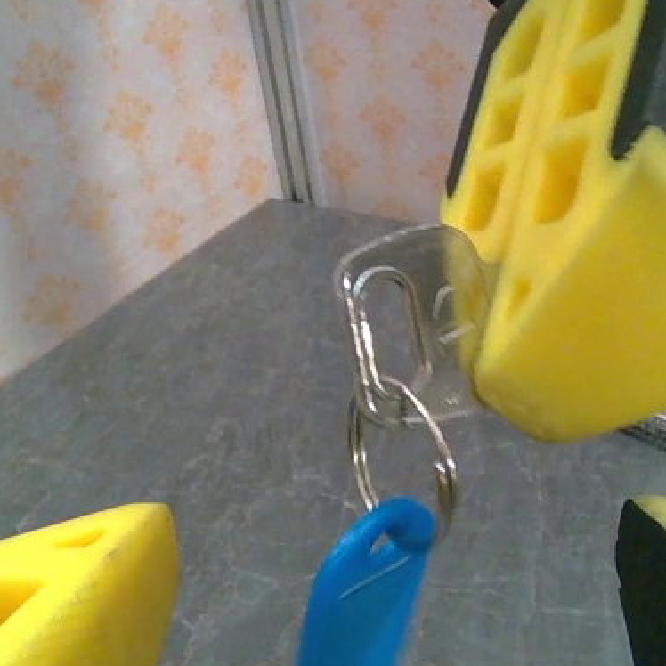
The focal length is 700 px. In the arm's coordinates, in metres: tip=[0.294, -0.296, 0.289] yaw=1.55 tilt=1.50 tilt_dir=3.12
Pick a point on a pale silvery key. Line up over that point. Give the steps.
Pale silvery key: pixel (390, 314)
Going straight down, the gripper lands at: (393, 535)
Gap right in the image ≈ 0.002 m
Gap up in the image ≈ 0.009 m
Image right, in the arm's axes = (cos(yaw), sin(yaw)) = (cos(1.55), sin(1.55)) = (0.021, 1.000)
Image up, in the arm's axes = (-sin(yaw), cos(yaw)) = (-1.000, 0.021)
Move = gap right × image right + gap up × image up = 0.002 × (0.021, 1.000) + 0.009 × (-1.000, 0.021) = (-0.009, 0.002) m
New position = tip + move = (0.294, -0.296) + (-0.009, 0.002) = (0.285, -0.294) m
Length of the move = √((-0.009)² + 0.002²) = 0.009 m
Lined up to begin with (within 0.02 m)? 0.009 < 0.02, so yes
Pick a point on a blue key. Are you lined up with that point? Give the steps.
Blue key: pixel (367, 618)
Going straight down, the gripper lands at: (393, 535)
Gap right in the image ≈ -0.005 m
Gap up in the image ≈ -0.002 m
Image right, in the arm's axes = (cos(yaw), sin(yaw)) = (cos(1.55), sin(1.55)) = (0.021, 1.000)
Image up, in the arm's axes = (-sin(yaw), cos(yaw)) = (-1.000, 0.021)
Move = gap right × image right + gap up × image up = -0.005 × (0.021, 1.000) + (-0.002) × (-1.000, 0.021) = (0.002, -0.005) m
New position = tip + move = (0.294, -0.296) + (0.002, -0.005) = (0.296, -0.301) m
Length of the move = √(0.002² + (-0.005)²) = 0.005 m
Lined up (within 0.02 m)? 0.005 < 0.02, so yes
